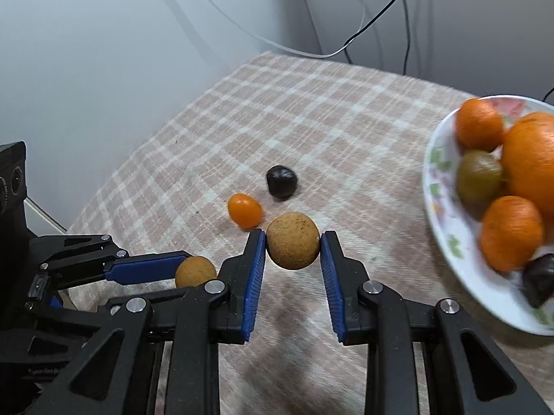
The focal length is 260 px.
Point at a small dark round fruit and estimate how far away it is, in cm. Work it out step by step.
Pixel: (282, 180)
Edge pixels: (279, 165), (285, 198)
Size in pixels = √((285 - 279)² + (198 - 165)²) = 34 px
Actual size ≈ 2.5 cm
Distance from the camera = focal length · actual size / size in pixels = 260 · 2.5 / 34 = 19.1 cm
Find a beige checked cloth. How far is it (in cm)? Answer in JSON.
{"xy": [352, 129], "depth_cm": 22.9}
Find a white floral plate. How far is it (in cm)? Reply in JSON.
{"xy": [455, 230], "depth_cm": 11.5}
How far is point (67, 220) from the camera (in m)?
0.295
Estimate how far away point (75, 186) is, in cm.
29.6
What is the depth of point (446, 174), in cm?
13.9
